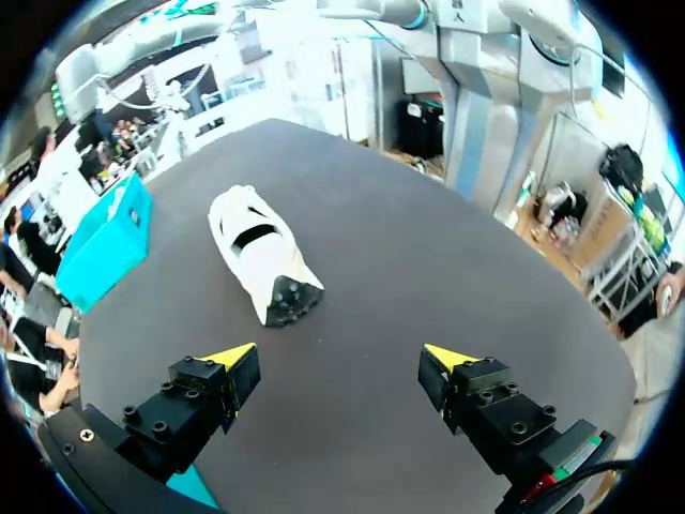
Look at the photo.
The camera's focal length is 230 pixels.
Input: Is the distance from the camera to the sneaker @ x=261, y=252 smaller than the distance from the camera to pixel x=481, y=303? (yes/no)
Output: yes
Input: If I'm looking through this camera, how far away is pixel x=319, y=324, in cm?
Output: Somewhere near 27.6 centimetres.
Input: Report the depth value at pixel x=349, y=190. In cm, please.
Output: The depth is 44.9 centimetres.
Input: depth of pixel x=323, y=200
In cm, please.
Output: Close to 43.3 centimetres.
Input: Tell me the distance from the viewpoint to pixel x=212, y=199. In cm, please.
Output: Depth: 49.3 centimetres.
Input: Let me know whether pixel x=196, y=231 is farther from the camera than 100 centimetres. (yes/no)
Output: no
